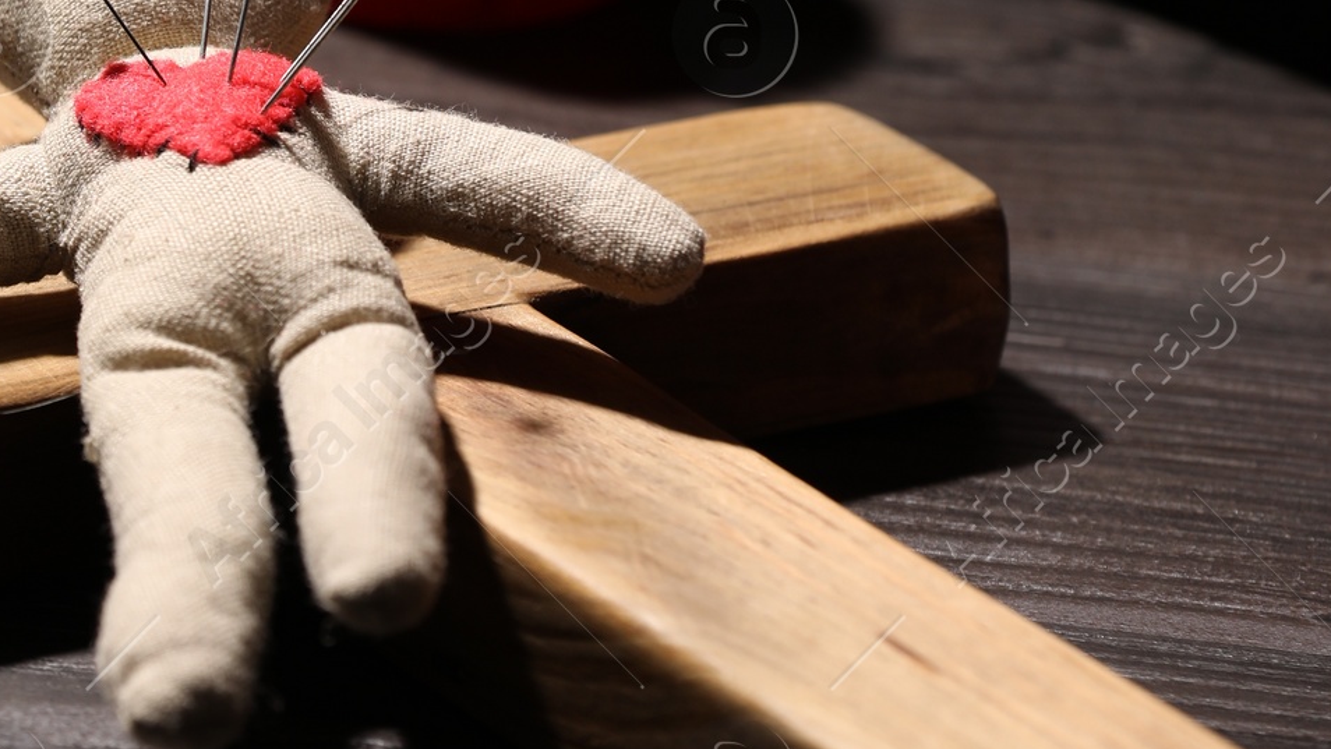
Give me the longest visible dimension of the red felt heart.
2.4 centimeters.

